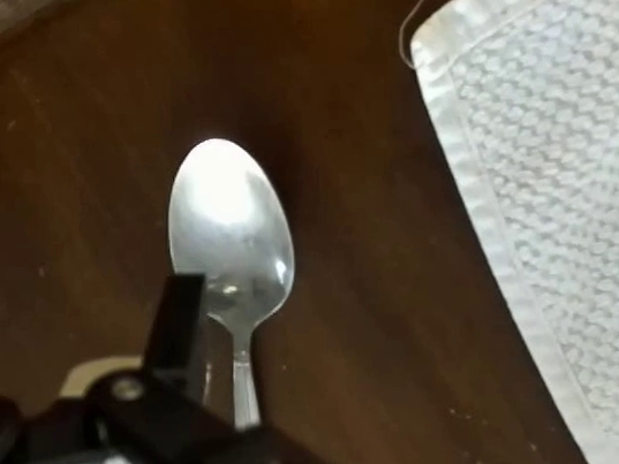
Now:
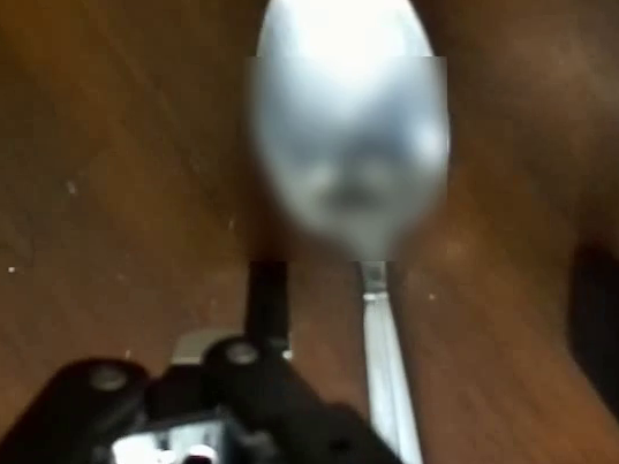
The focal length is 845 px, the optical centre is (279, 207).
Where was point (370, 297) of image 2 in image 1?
[238, 364]
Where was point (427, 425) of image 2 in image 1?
hidden
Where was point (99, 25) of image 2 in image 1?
[70, 167]
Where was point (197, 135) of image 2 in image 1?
[130, 244]
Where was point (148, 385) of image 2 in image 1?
on the gripper
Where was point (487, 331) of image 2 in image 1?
[320, 394]
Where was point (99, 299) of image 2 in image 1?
[53, 350]
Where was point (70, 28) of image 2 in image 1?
[51, 167]
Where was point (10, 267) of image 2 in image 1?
out of view
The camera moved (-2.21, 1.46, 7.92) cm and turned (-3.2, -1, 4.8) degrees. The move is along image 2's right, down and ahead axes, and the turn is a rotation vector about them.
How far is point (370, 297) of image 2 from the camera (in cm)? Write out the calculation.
In image 1: (238, 364)
Lens distortion: small
Without the rotation = (238, 364) rotated by (3.2, 1, -4.8) degrees = (264, 318)
Disparity in x = 264 - 370 = -106 px
Pixels from centre = 264 - 279 = -15 px
Depth = (focal length * move right - pixels from centre * move ahead) / disparity = (845 * (-2.21) - (-15) * 7.92) / (-106) = (-1867.45 - (-118.8)) / (-106) = -1748.65 / (-106) = 16.5 cm
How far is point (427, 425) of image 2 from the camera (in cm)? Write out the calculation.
In image 1: hidden, so can't triangulate
Estimated depth: about 18.2 cm
